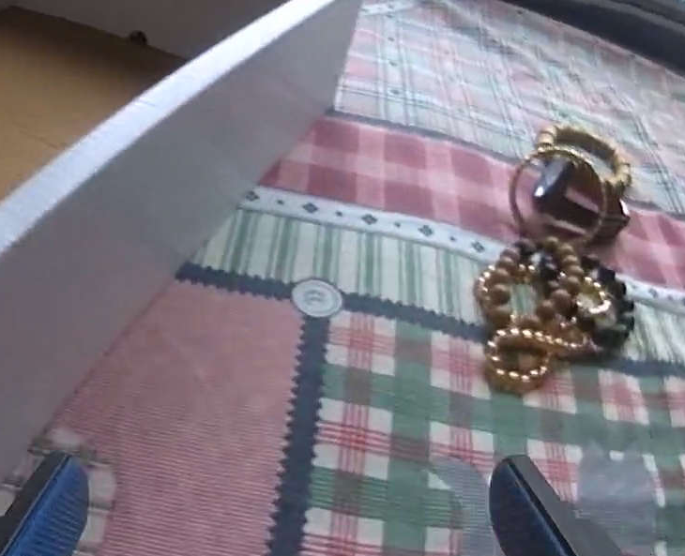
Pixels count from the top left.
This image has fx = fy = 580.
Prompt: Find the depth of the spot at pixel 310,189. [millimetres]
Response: That's 324 millimetres.

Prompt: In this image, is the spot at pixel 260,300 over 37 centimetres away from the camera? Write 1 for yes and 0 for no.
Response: 0

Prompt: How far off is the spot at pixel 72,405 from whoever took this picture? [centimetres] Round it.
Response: It's 21 centimetres away.

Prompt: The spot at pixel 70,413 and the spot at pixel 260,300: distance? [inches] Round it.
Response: Close to 4 inches.

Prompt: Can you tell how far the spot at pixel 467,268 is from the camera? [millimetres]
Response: Maybe 314 millimetres.

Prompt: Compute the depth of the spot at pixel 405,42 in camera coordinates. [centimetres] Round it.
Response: Its depth is about 49 centimetres.

